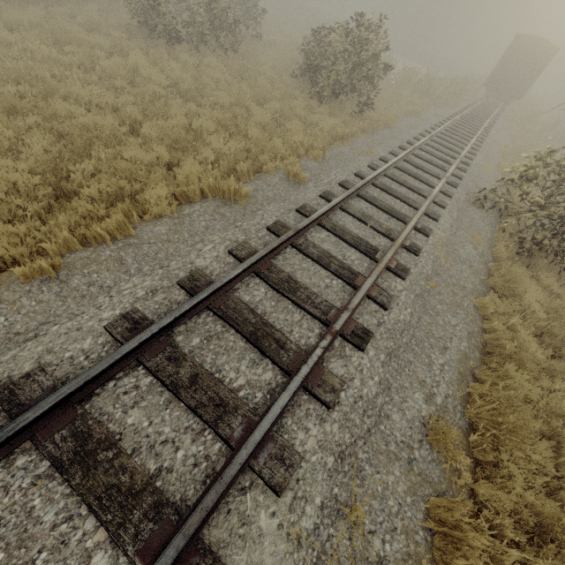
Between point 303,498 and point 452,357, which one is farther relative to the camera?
point 452,357

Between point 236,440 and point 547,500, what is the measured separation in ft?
12.6

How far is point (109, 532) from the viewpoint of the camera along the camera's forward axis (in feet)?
6.89

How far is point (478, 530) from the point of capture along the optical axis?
323 cm

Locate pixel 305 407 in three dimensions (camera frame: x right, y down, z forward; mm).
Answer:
(252, 1397, 3158)

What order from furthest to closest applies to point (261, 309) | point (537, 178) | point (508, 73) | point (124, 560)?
point (508, 73)
point (537, 178)
point (261, 309)
point (124, 560)

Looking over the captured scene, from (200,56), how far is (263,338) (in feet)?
48.8

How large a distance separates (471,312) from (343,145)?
22.8 feet

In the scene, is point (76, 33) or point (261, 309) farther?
point (76, 33)

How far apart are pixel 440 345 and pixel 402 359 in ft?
2.89

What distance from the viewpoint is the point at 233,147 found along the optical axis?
25.5ft

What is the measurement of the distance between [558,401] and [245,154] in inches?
316

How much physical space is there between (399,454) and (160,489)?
253 cm

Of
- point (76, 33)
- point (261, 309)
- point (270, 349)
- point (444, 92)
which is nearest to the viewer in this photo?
point (270, 349)

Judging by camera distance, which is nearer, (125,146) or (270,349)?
(270,349)

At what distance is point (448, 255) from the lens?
6.48 m

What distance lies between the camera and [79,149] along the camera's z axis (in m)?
5.67

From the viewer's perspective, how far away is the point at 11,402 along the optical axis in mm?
2461

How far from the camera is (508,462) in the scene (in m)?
3.84

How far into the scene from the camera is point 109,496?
223 centimetres

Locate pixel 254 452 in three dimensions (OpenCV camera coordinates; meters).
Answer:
(-0.26, 1.61, 2.67)

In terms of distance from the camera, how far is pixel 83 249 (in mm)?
4082
